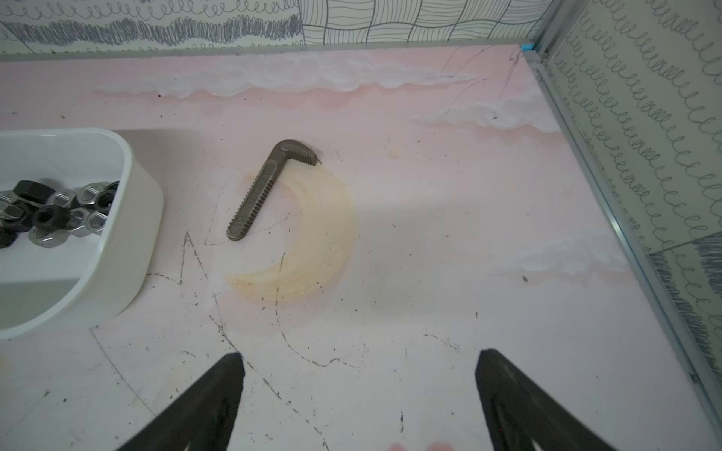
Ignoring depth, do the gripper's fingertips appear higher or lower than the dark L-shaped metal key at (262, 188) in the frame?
lower
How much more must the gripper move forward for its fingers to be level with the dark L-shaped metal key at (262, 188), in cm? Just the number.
19.2
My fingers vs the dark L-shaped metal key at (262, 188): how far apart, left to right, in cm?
left 10.3
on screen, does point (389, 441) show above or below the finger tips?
below
